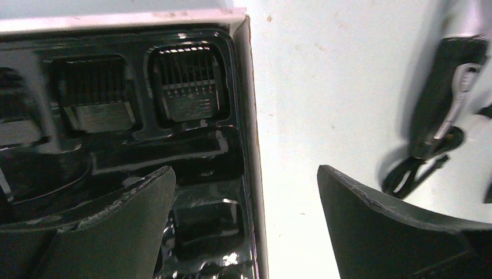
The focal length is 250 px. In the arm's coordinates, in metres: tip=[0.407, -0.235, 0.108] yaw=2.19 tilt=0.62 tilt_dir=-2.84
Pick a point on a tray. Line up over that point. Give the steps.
Tray: pixel (174, 151)
Spot straight below the gripper: (230, 143)
Gap right in the image ≈ -0.044 m
Gap up in the image ≈ -0.002 m
Image right, in the arm's axes = (cos(yaw), sin(yaw)) = (cos(2.19), sin(2.19)) = (-0.580, 0.814)
Image up, in the arm's axes = (-sin(yaw), cos(yaw)) = (-0.814, -0.580)
Move = gap right * image right + gap up * image up = -0.044 * (-0.580, 0.814) + (-0.002) * (-0.814, -0.580) = (0.027, -0.035) m
Target = tip + move = (0.407, -0.235) + (0.027, -0.035) = (0.434, -0.270) m
Distance to move = sqrt(0.027^2 + (-0.035)^2) = 0.044 m
Lined up to begin with (within 0.02 m)? 0.044 >= 0.02, so no
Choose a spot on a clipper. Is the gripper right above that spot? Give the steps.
Clipper: pixel (445, 99)
Spot straight below the gripper: (230, 143)
Gap right in the image ≈ 0.215 m
Gap up in the image ≈ 0.028 m
Image right, in the arm's axes = (cos(yaw), sin(yaw)) = (cos(2.19), sin(2.19)) = (-0.580, 0.814)
Image up, in the arm's axes = (-sin(yaw), cos(yaw)) = (-0.814, -0.580)
Move = gap right * image right + gap up * image up = 0.215 * (-0.580, 0.814) + 0.028 * (-0.814, -0.580) = (-0.147, 0.159) m
Target = tip + move = (0.407, -0.235) + (-0.147, 0.159) = (0.260, -0.076) m
Distance to move = sqrt((-0.147)^2 + 0.159^2) = 0.217 m
Lined up (within 0.02 m)? 0.217 >= 0.02, so no
